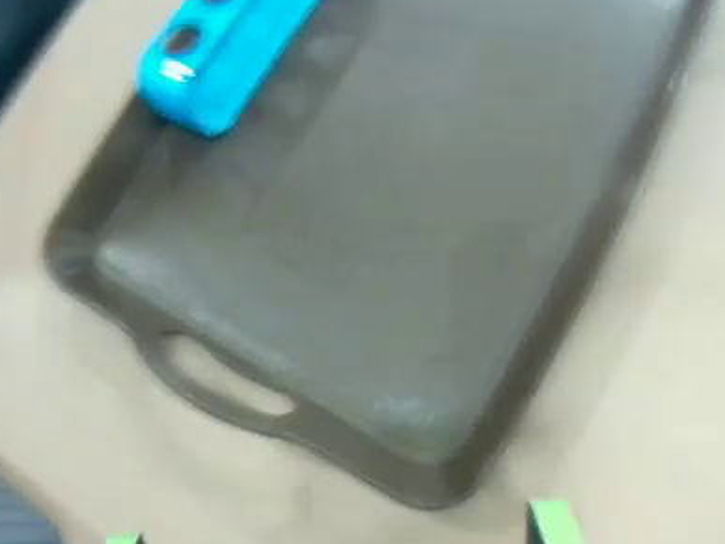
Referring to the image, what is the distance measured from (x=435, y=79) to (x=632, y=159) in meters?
0.12

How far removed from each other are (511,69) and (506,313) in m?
0.15

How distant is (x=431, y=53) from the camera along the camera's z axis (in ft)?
1.29

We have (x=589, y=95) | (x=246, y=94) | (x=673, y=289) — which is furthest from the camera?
(x=246, y=94)

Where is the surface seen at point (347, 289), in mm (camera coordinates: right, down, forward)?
(-8, 9, 360)

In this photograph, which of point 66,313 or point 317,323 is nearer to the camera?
point 317,323

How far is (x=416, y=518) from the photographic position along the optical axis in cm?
32.5

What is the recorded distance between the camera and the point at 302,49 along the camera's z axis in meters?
0.41

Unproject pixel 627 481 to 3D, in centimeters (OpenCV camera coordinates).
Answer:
(13.7, 10.2, 31.4)

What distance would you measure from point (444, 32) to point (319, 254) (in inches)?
6.22

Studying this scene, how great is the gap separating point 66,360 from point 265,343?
0.13 metres

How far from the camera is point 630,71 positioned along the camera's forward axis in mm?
371

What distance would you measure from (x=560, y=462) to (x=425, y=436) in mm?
70

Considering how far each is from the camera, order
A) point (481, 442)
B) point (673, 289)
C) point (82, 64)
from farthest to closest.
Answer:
point (82, 64) → point (673, 289) → point (481, 442)

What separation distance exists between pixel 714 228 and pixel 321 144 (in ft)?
0.75

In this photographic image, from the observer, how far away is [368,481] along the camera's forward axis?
0.31 metres

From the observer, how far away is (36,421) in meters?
0.37

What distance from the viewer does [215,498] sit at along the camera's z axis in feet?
1.12

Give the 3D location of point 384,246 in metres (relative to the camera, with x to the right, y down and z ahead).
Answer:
(0.012, -0.014, 0.363)

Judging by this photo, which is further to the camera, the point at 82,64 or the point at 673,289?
the point at 82,64

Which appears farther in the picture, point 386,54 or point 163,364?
point 386,54

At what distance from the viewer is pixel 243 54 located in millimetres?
377

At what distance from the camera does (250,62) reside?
0.39 meters
